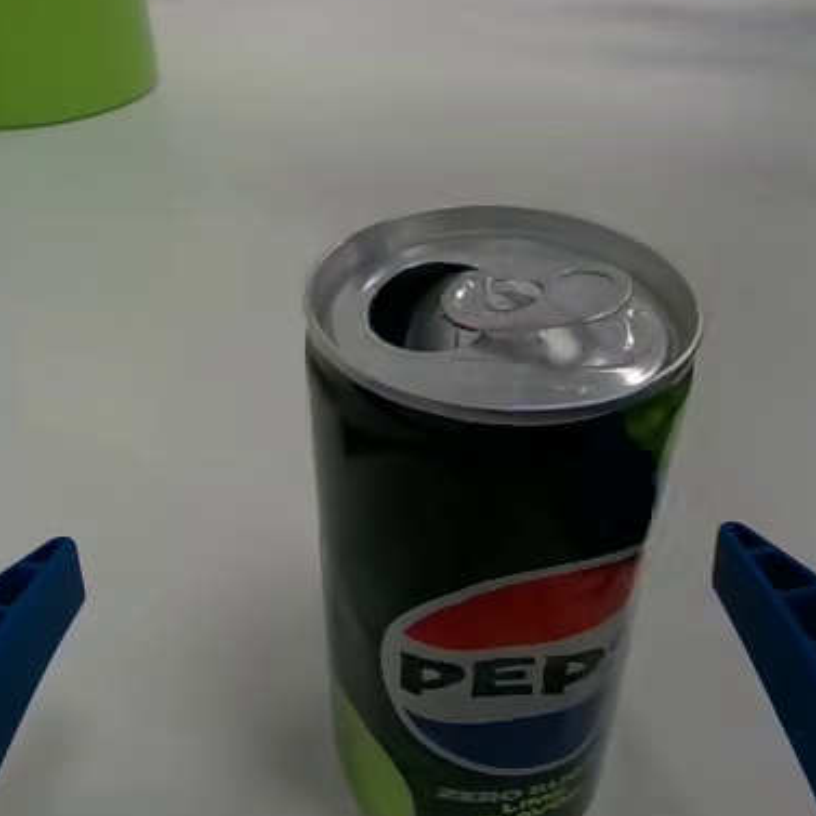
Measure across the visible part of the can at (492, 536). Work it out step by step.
Real size ≈ 4.5 cm
Opposite edges: (319, 496), (638, 571)
Size in the image = √((638 - 319)² + (571 - 496)²) = 328 px
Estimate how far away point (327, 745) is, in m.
0.166
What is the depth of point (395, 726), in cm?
13.0
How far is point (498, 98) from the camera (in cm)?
50.3
